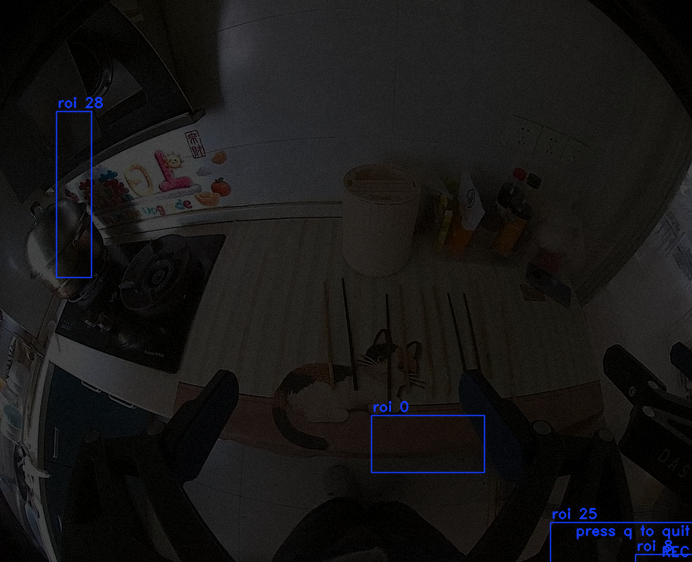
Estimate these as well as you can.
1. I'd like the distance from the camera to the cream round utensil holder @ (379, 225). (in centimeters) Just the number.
44.8
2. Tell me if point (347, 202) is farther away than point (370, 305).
no
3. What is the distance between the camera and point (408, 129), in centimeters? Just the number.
47.1
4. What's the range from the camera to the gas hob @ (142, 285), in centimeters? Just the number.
54.3
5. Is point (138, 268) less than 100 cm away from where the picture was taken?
yes
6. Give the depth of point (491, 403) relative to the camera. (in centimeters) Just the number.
8.5
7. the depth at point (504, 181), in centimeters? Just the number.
54.1
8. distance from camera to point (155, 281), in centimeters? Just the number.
55.5
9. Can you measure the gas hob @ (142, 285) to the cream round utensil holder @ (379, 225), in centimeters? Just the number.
61.0
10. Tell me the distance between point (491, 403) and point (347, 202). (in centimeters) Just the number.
41.9
